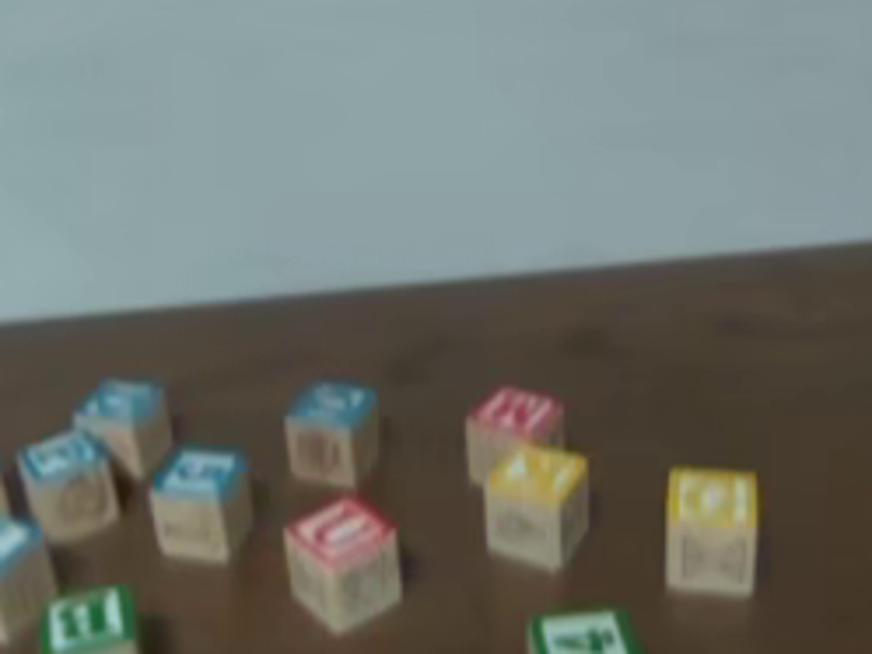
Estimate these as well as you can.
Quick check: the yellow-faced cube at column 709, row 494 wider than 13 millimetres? Yes
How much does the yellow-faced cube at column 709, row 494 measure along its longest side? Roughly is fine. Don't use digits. Forty-two millimetres
